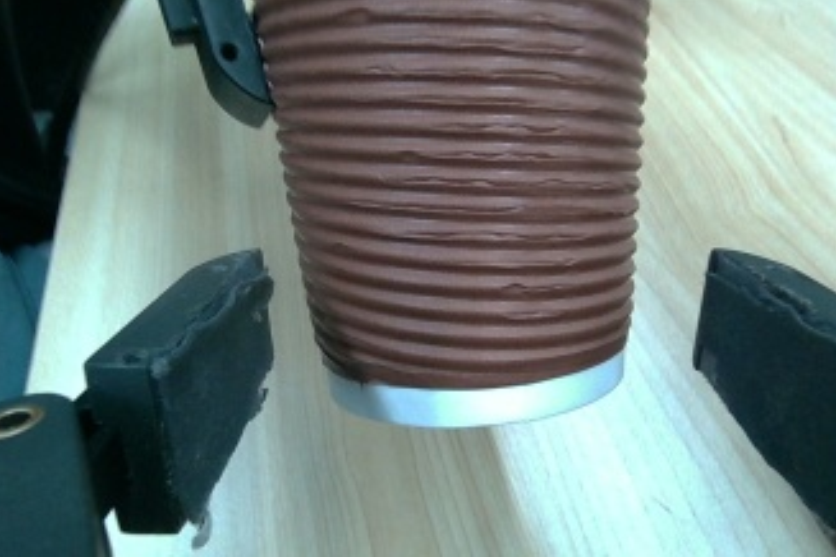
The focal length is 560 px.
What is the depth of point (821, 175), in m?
0.250
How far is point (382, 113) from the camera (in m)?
0.088
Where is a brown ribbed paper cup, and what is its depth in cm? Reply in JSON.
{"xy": [456, 52], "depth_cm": 8.4}
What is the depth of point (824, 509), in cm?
7.0
